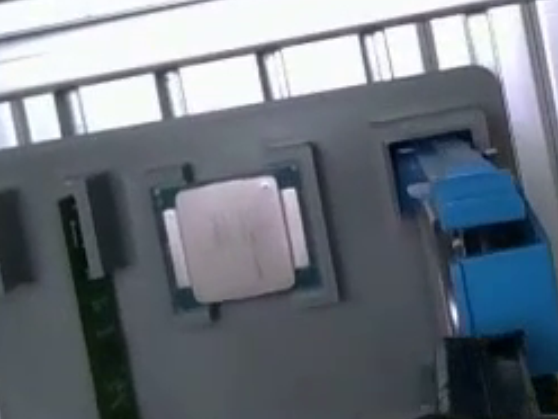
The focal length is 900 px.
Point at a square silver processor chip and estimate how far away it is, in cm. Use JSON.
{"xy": [230, 221], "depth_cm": 32.1}
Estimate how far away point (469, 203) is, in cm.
19.5
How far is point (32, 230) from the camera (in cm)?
32.7
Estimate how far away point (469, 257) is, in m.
0.185
